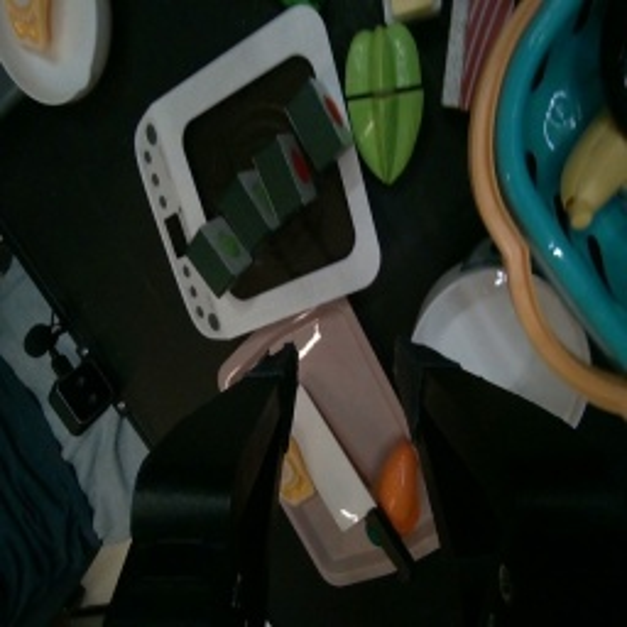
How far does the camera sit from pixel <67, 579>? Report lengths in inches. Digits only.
27.0
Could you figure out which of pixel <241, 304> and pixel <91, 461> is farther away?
pixel <91, 461>
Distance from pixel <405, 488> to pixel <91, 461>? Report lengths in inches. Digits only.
22.0
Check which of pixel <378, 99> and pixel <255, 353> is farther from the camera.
pixel <255, 353>
